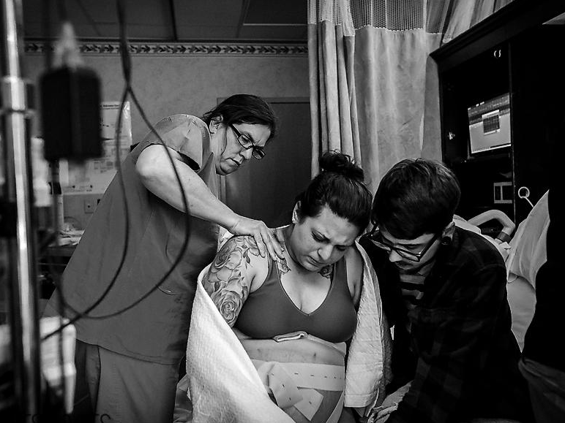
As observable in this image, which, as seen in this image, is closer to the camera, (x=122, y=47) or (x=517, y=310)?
(x=122, y=47)

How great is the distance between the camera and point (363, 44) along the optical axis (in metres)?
2.19

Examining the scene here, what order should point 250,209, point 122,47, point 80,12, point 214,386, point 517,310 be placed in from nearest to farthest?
1. point 122,47
2. point 214,386
3. point 517,310
4. point 80,12
5. point 250,209

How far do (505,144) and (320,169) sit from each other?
3.75ft

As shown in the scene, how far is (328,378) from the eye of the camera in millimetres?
1312

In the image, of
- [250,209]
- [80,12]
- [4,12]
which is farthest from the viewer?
[250,209]

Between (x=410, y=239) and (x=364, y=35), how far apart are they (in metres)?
1.24

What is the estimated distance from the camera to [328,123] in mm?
2112

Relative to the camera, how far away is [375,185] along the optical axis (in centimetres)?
219

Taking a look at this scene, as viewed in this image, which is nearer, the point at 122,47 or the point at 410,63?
the point at 122,47

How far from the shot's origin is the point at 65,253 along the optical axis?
3.23 m

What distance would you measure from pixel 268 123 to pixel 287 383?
0.75 meters

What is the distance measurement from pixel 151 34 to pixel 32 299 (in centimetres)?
413

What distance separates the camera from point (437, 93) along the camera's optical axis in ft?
8.08

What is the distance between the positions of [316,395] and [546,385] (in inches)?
29.7

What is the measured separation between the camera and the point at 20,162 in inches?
17.3

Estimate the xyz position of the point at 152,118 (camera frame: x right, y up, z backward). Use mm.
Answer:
(-1174, 840, -4355)

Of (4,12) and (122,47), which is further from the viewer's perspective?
(122,47)

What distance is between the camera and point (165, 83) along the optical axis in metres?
4.32

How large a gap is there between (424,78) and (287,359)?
65.9 inches

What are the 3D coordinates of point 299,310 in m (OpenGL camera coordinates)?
(0.05, -0.27, -1.34)

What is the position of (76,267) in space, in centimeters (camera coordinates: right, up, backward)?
(-57, -16, -134)

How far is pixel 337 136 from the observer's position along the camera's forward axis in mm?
2097
